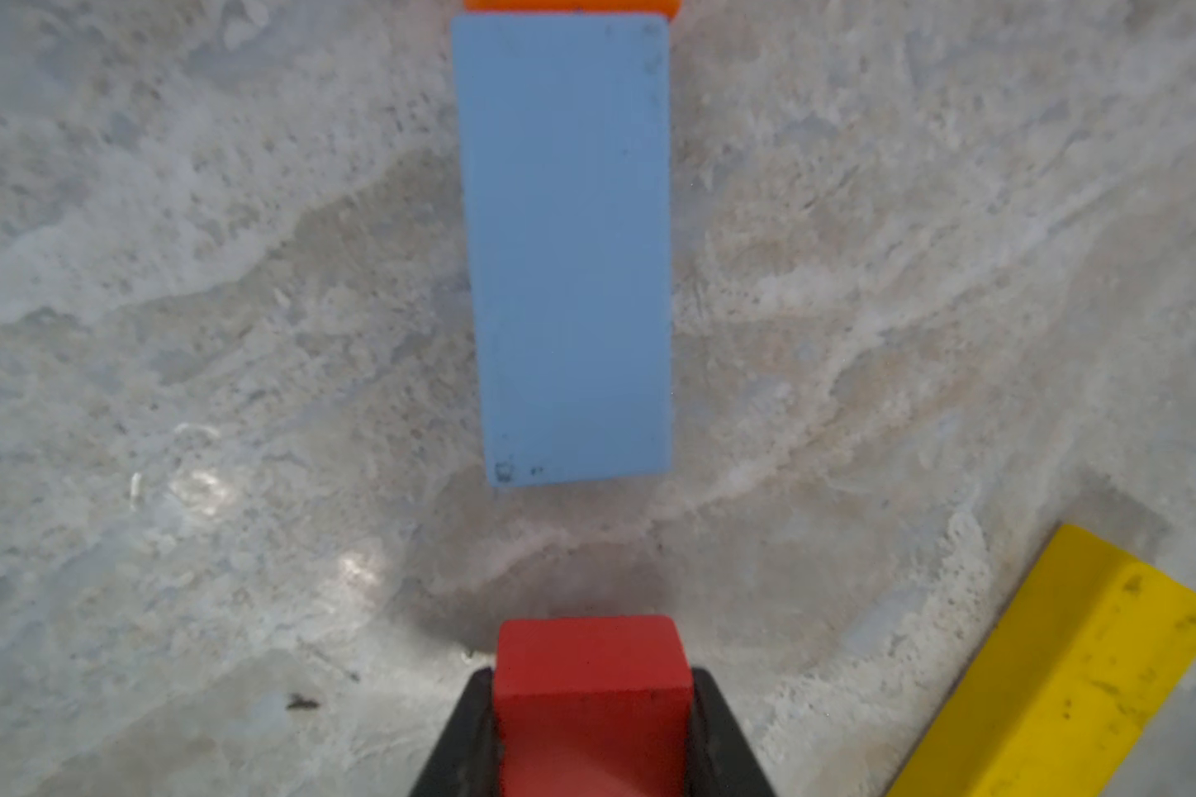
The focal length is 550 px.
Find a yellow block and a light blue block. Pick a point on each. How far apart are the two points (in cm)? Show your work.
Yellow block: at (1097, 638), depth ≈ 10.6 cm
Light blue block: at (563, 81), depth ≈ 7.2 cm
Offset across the image ≈ 13.1 cm
Depth offset = 10.6 - 7.2 = 3.4 cm
Distance = √(offset across the image² + depth offset²) = √(13.1² + 3.4²) = 13.5 cm
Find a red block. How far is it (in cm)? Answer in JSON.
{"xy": [590, 680], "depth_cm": 8.2}
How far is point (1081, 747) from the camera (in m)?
0.11
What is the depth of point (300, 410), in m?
0.09
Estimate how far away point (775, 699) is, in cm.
11.7
